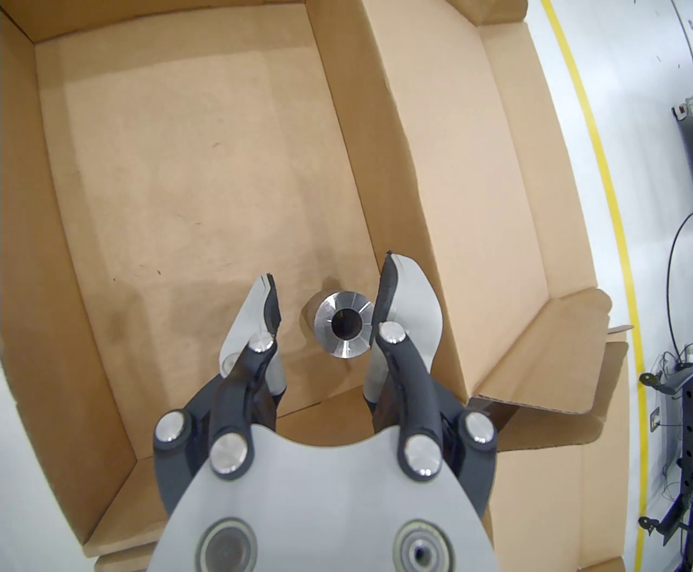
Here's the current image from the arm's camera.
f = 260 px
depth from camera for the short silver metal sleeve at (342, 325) approx. 14.9 centimetres
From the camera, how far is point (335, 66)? approx. 17.9 centimetres
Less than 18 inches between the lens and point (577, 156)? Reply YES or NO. NO
